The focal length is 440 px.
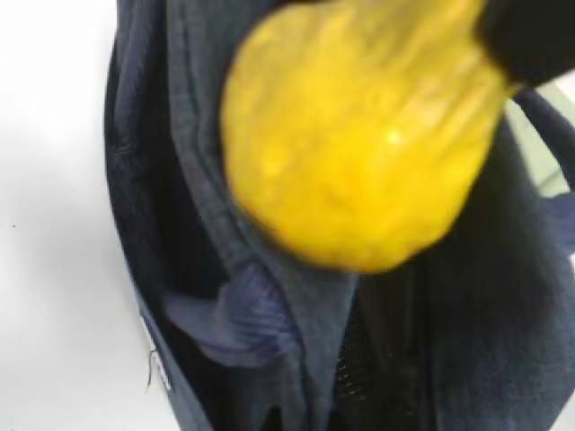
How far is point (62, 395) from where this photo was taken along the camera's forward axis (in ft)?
0.91

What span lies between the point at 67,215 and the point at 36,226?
0.070 feet

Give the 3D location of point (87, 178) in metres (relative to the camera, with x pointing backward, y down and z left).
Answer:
(-0.297, -0.017, 0.135)

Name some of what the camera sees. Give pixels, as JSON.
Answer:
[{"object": "pear", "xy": [355, 135]}]

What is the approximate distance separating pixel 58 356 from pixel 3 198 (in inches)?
4.29

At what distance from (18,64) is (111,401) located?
0.23 m

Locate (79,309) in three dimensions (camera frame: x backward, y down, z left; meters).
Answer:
(-0.286, 0.068, 0.135)

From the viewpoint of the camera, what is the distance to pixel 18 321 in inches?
11.15

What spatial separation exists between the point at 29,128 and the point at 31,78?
0.04 metres

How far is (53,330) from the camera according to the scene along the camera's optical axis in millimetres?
283

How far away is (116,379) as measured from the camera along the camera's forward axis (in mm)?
281

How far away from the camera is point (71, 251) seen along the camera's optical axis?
28.9 centimetres

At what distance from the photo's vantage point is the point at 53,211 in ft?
0.96

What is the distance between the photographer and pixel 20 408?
0.28 metres

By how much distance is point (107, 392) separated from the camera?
28.0cm
